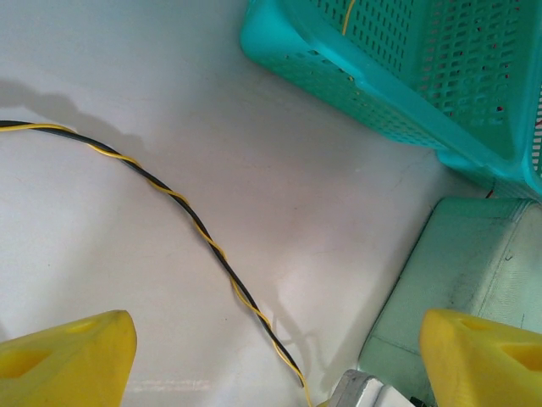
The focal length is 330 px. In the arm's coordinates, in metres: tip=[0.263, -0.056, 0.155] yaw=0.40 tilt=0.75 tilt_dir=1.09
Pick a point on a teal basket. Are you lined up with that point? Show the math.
Teal basket: pixel (441, 75)
Going straight down, the gripper lands at: (145, 260)
Error right in the picture ≈ 0.278 m
Error up in the picture ≈ 0.160 m
Picture right, in the arm's axes = (cos(yaw), sin(yaw)) = (cos(0.40), sin(0.40)) = (0.921, 0.389)
Picture up, in the arm's axes = (-sin(yaw), cos(yaw)) = (-0.389, 0.921)
Move = error right × picture right + error up × picture up = 0.278 × (0.921, 0.389) + 0.160 × (-0.389, 0.921) = (0.194, 0.256) m
Goal = tip + move = (0.263, -0.056) + (0.194, 0.256) = (0.457, 0.200) m
Distance to move = √(0.194² + 0.256²) = 0.321 m
Lined up (within 0.02 m)? 0.321 ≥ 0.02, so no
